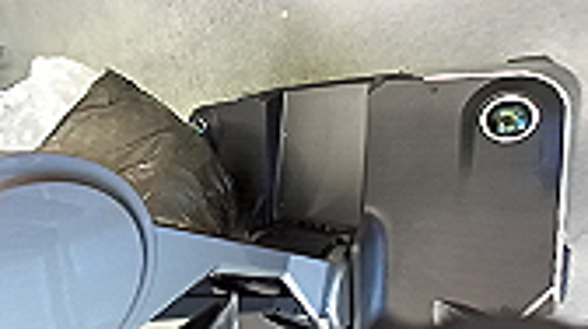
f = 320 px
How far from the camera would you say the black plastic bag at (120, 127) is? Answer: around 42.4 cm
